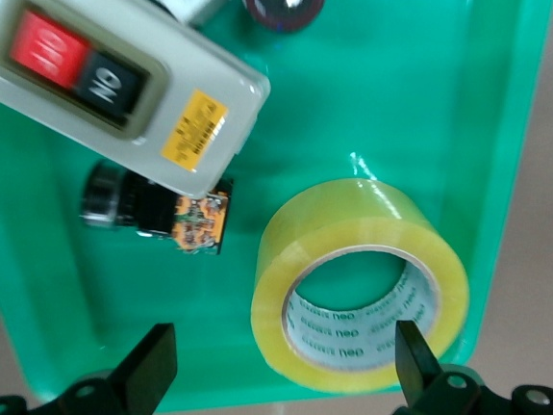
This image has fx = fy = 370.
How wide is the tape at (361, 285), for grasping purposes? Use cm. 10.6 cm
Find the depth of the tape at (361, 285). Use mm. 236 mm
